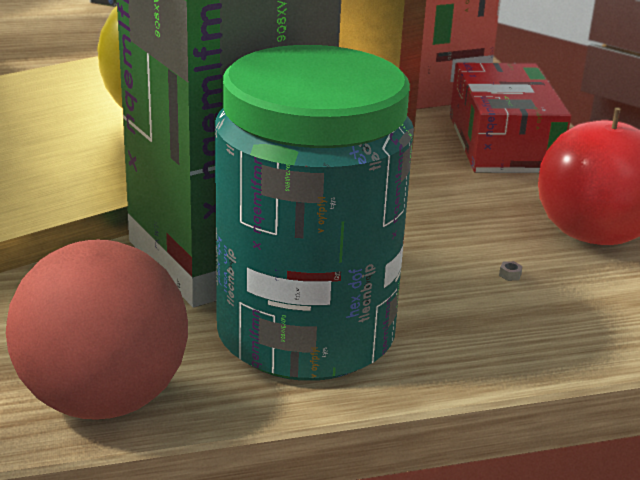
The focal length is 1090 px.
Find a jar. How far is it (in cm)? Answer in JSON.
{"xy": [311, 208], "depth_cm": 39.3}
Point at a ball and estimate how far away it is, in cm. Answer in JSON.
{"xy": [97, 329], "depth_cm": 37.4}
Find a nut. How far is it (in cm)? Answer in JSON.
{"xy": [510, 271], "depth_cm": 51.1}
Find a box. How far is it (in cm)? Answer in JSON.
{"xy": [506, 116], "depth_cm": 59.7}
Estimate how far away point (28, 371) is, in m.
0.384
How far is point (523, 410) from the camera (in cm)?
43.6
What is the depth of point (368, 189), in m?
0.396
